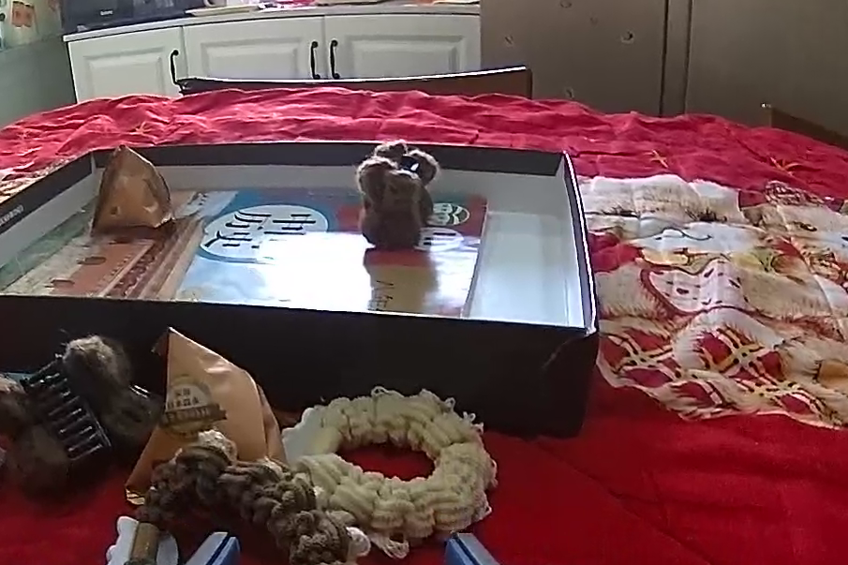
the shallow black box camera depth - 218 mm
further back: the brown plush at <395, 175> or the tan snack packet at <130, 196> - The tan snack packet
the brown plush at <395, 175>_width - 33 mm
